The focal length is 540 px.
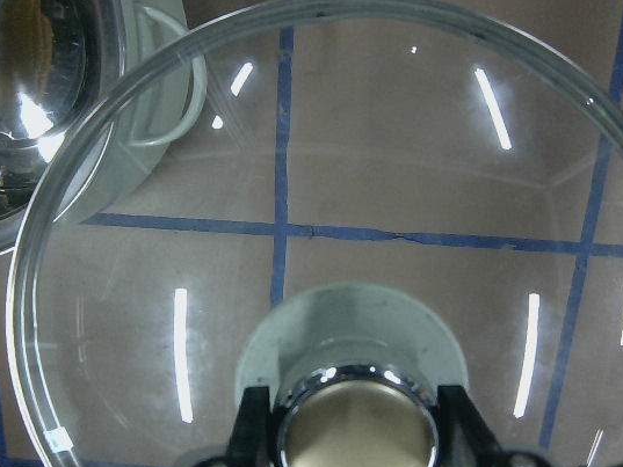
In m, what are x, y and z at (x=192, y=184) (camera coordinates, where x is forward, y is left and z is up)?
(0.417, 0.092, 0.038)

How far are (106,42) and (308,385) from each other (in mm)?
212

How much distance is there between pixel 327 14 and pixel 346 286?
0.306 ft

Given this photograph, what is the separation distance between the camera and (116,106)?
190 mm

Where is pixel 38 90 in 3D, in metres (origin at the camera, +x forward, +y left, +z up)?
(0.362, 0.184, 0.097)

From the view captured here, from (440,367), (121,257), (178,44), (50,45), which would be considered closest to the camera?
(440,367)

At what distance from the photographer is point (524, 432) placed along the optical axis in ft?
1.336

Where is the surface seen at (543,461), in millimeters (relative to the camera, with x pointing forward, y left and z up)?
(112, -48, -47)

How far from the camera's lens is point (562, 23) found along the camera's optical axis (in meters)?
0.369

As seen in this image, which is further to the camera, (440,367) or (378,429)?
(440,367)

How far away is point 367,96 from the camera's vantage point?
0.397 m

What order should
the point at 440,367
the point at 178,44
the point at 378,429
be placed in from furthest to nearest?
the point at 178,44
the point at 440,367
the point at 378,429

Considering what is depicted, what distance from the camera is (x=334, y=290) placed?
16.1 cm

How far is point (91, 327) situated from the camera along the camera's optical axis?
44.0cm

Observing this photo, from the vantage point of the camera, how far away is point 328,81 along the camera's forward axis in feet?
1.300

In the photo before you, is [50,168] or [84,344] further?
[84,344]

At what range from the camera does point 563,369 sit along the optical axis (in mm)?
406

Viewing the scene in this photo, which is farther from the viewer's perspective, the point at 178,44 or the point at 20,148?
the point at 20,148

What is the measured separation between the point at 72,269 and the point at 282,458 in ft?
1.163

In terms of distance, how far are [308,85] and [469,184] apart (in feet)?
0.468

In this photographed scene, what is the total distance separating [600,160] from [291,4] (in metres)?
0.315

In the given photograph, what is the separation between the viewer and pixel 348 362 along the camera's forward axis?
139mm

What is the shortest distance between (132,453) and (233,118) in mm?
278
